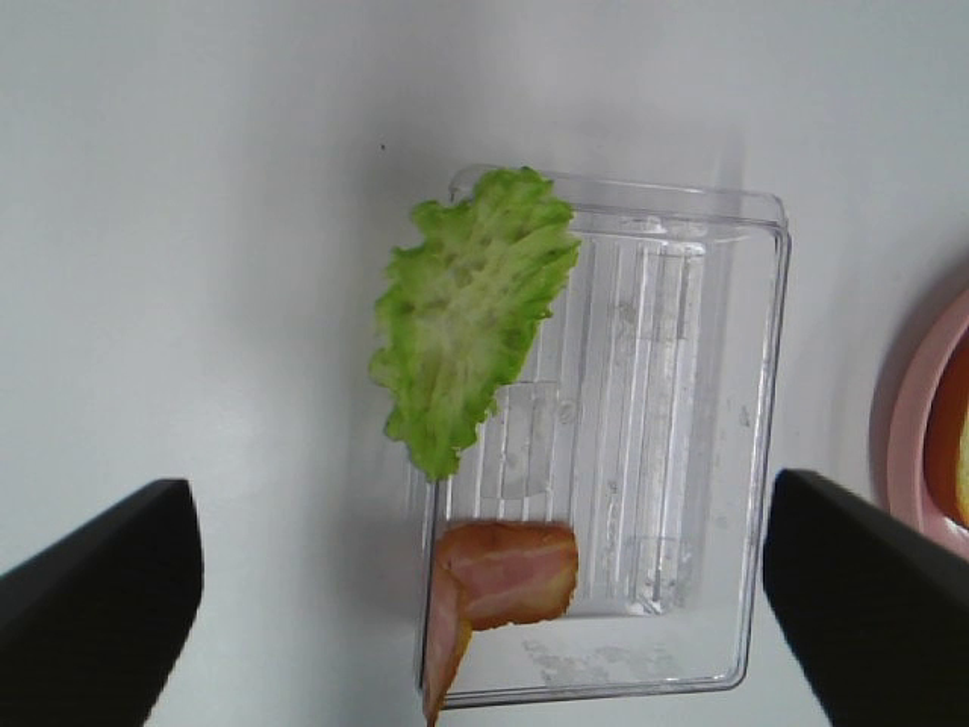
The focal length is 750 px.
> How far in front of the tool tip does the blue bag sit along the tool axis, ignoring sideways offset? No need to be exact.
The camera can't see the blue bag from here.
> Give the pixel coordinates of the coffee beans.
I can't spot any coffee beans.
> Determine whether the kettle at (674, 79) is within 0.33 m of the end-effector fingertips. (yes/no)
I can't answer that: there isn't a kettle in the photo.
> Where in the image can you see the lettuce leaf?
(468, 309)
